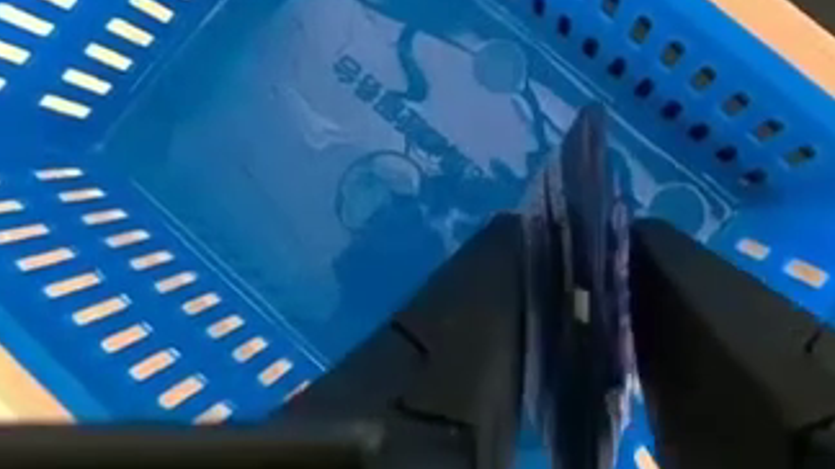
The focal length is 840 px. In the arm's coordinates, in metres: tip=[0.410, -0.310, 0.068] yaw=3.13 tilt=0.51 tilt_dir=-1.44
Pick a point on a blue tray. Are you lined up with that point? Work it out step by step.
Blue tray: pixel (256, 42)
Where the gripper would land: (587, 254)
Error right in the image ≈ -0.076 m
Error up in the image ≈ 0.047 m
Image right, in the arm's axes = (cos(yaw), sin(yaw)) = (cos(3.13), sin(3.13)) = (-1.000, 0.012)
Image up, in the arm's axes = (-sin(yaw), cos(yaw)) = (-0.012, -1.000)
Move = error right × image right + error up × image up = -0.076 × (-1.000, 0.012) + 0.047 × (-0.012, -1.000) = (0.075, -0.048) m
Target = tip + move = (0.410, -0.310) + (0.075, -0.048) = (0.485, -0.358) m
Distance to move = √(0.075² + (-0.048)²) = 0.089 m
Lined up (within 0.02 m)? 0.089 ≥ 0.02, so no
